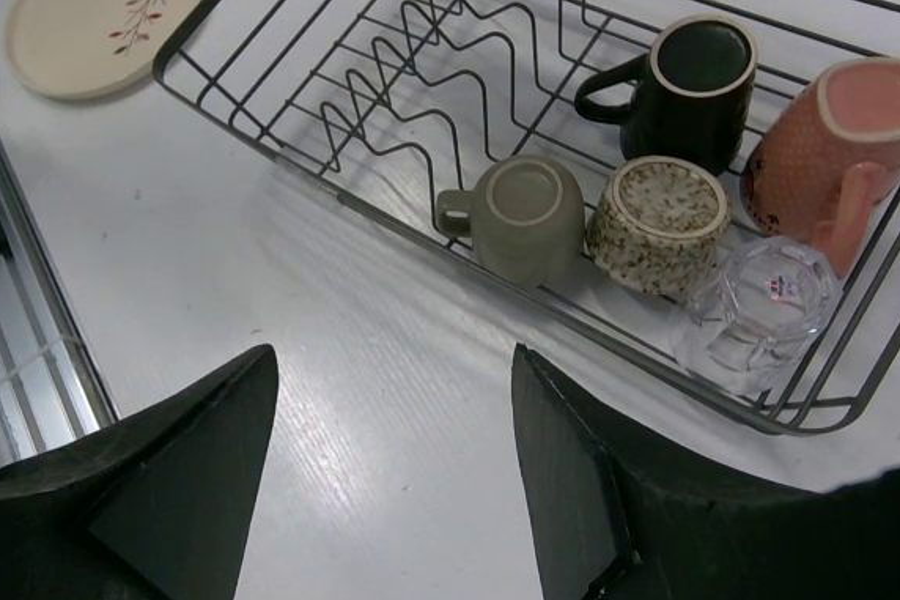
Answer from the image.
[request] Ignoring left-right and up-down, how far ahead of the fingers along the gripper's axis is the dark mug located at (686, 114)?
[reply] Along the tool axis, the dark mug located at (686, 114) sits beyond the tool tip by 19 centimeters.
[request] How far forward, along the gripper's axis, is the pink mug located at (829, 161) from the tips of the jaws?
[reply] The pink mug located at (829, 161) lies ahead of the gripper tips, along the gripper axis, by 14 centimeters.
[request] Need to know: does aligning with the dark mug located at (686, 114) require a leftward move of the jaws? Yes or no?
[reply] No
[request] hmm, the pink mug located at (829, 161)... left of my hand or right?
[reply] With respect to the fingers, the pink mug located at (829, 161) is located on the right.
